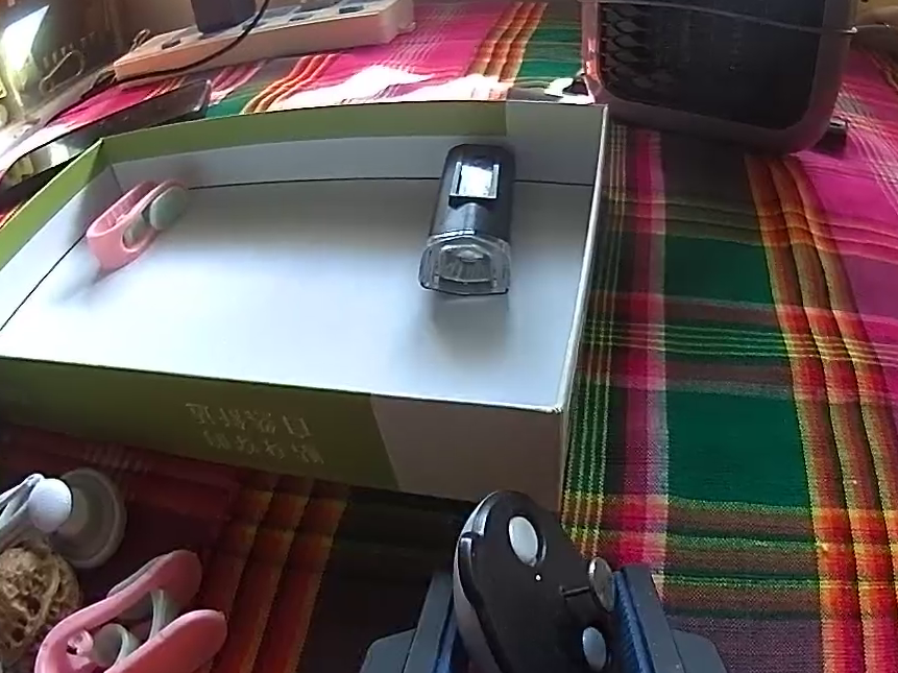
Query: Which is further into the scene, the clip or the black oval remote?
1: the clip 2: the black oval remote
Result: 1
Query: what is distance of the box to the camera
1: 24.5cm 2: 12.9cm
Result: 2
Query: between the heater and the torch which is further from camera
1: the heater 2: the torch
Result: 1
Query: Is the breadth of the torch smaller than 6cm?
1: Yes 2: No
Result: 1
